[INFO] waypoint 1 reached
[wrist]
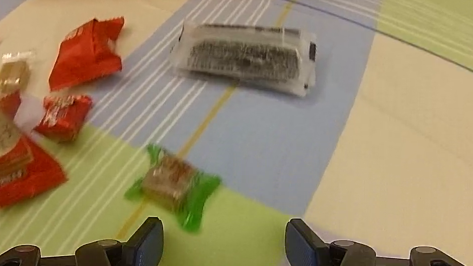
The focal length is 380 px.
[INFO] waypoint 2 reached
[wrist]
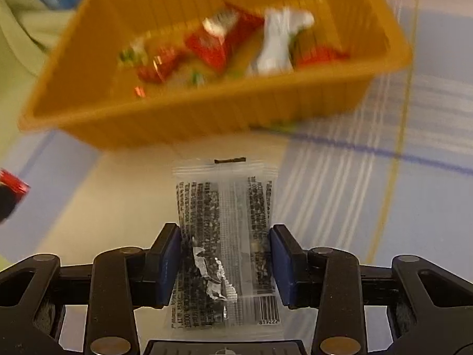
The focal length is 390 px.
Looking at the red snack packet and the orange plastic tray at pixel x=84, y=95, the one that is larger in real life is the orange plastic tray.
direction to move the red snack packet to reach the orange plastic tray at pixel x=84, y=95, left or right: left
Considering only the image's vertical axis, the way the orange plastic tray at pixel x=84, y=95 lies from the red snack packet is down.
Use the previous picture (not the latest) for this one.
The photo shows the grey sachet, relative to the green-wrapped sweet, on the right.
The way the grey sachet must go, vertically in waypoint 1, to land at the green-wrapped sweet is down.
